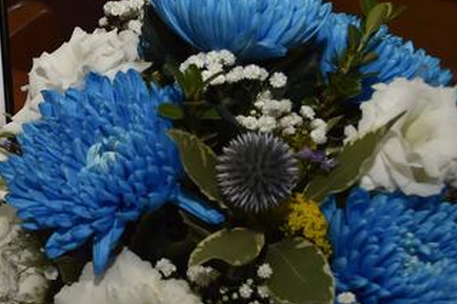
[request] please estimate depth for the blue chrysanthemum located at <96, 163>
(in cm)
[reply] 84.6 cm
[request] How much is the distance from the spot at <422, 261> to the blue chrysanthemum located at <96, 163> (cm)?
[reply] 18.0 cm
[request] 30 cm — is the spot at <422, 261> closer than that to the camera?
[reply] no
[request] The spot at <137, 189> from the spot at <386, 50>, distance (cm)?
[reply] 17.8 cm
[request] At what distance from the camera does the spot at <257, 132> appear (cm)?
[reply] 85.4 cm
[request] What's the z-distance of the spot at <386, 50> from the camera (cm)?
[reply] 90.6 cm
